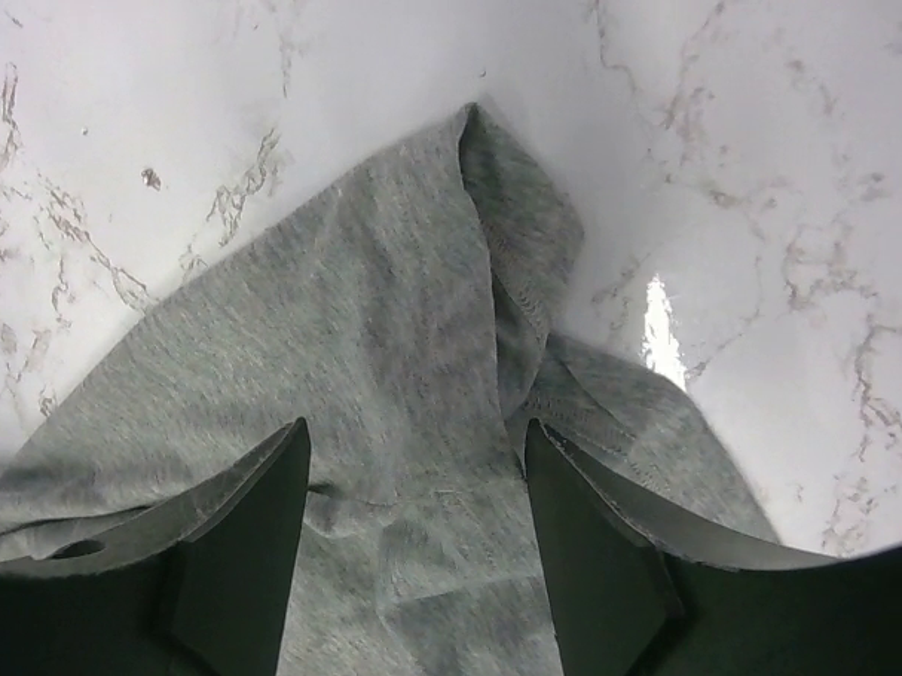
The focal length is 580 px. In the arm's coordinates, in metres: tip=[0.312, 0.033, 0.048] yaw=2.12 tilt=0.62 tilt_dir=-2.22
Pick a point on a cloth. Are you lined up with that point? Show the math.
Cloth: pixel (385, 318)
Spot straight below the gripper: (429, 417)
Error right in the image ≈ -0.014 m
Error up in the image ≈ 0.026 m
Image right, in the arm's axes = (cos(yaw), sin(yaw)) = (cos(2.12), sin(2.12)) = (-0.522, 0.853)
Image up, in the arm's axes = (-sin(yaw), cos(yaw)) = (-0.853, -0.522)
Move = error right × image right + error up × image up = -0.014 × (-0.522, 0.853) + 0.026 × (-0.853, -0.522) = (-0.015, -0.026) m
Goal = tip + move = (0.312, 0.033) + (-0.015, -0.026) = (0.297, 0.007) m
Distance to move = √((-0.015)² + (-0.026)²) = 0.030 m
Lined up (within 0.02 m)? 0.030 ≥ 0.02, so no
